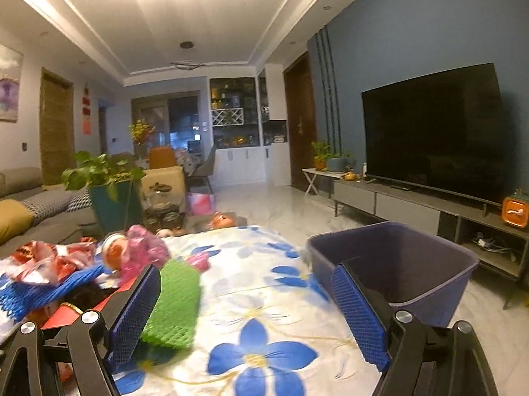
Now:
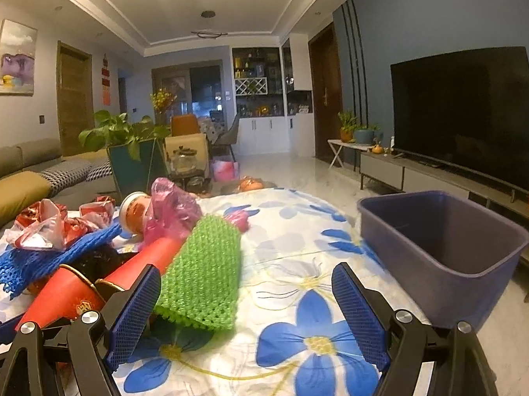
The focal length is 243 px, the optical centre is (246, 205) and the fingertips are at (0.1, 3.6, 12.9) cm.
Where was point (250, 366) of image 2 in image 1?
[202, 374]
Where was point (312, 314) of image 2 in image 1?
[251, 337]
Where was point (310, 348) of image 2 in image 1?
[247, 362]
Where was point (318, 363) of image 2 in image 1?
[252, 373]
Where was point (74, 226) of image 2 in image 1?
[64, 265]
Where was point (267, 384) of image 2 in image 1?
[214, 387]
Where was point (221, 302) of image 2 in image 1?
[181, 327]
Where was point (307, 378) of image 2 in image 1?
[244, 383]
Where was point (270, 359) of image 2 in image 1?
[217, 369]
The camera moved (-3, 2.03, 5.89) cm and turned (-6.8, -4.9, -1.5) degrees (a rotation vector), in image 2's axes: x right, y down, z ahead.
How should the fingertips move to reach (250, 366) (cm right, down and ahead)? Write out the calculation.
Match in image 1: (202, 374)
Lens distortion: too large to triangulate
Depth by eye ≈ 14.0 cm
Right of the camera ≈ 0.3 cm
Down from the camera ≈ 11.0 cm
Offset = (right, down, depth) - fingertips = (0.3, 11.0, 14.0) - (0.1, 3.6, 12.9) = (0.2, 7.4, 1.1) cm
Between the fingers? no
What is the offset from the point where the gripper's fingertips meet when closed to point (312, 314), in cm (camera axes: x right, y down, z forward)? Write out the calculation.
Match in image 1: (251, 337)
Lens distortion: too large to triangulate
Depth by eye ≈ 17.3 cm
Right of the camera ≈ 5.2 cm
Down from the camera ≈ 8.7 cm
Offset = (right, down, depth) - fingertips = (5.2, 8.7, 17.3) - (0.1, 3.6, 12.9) = (5.1, 5.1, 4.4) cm
Between the fingers? no
